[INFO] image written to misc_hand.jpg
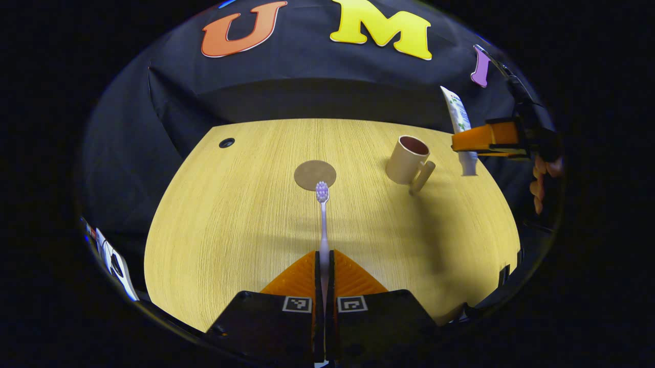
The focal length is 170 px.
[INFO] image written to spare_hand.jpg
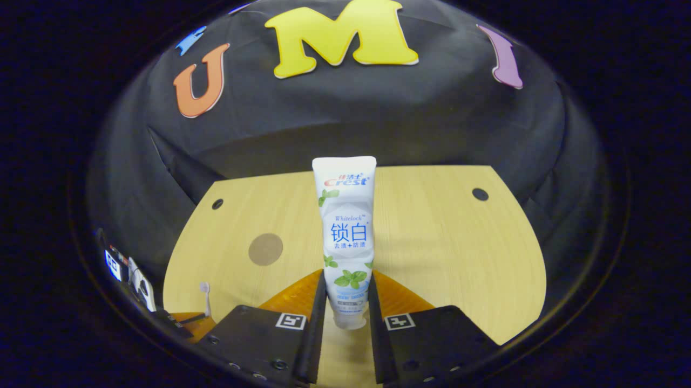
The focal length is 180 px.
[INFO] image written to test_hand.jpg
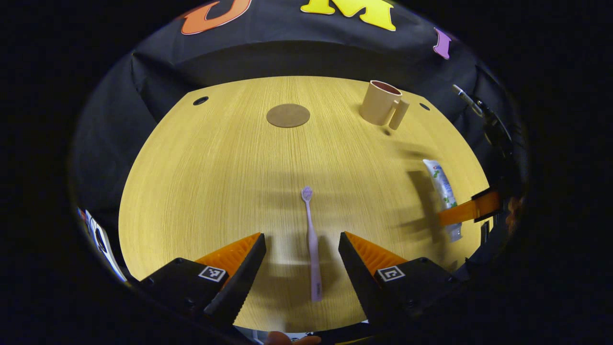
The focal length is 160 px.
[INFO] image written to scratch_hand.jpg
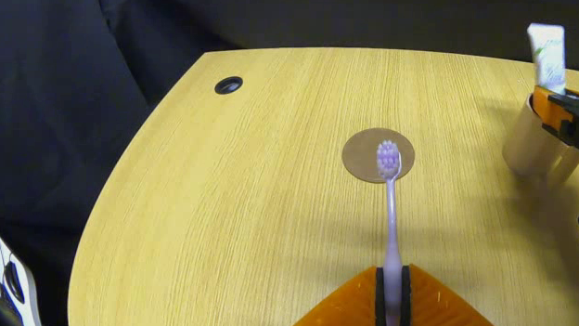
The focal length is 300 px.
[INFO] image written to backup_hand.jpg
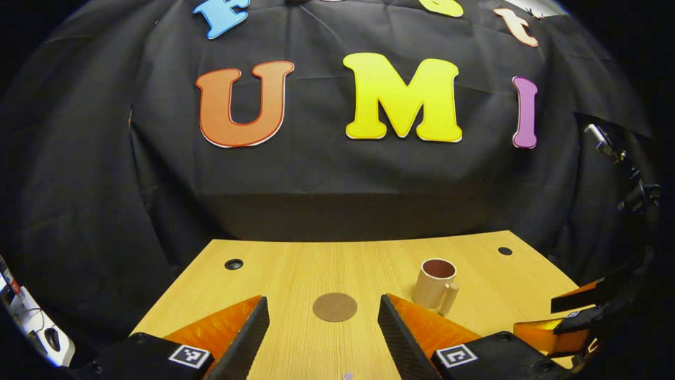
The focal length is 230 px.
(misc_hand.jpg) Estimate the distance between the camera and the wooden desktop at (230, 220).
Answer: About 291mm.
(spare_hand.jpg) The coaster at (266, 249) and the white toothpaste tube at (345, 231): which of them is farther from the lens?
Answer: The coaster is more distant.
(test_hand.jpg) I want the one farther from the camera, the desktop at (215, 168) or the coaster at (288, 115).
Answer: I think the coaster.
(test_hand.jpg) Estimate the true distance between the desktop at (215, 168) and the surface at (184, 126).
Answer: It comes to 204mm.
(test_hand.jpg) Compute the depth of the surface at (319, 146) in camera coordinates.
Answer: 252mm or so.
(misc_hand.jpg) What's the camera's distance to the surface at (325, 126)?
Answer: It's 541mm away.
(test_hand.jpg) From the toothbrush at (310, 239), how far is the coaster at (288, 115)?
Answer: Looks like 263mm.
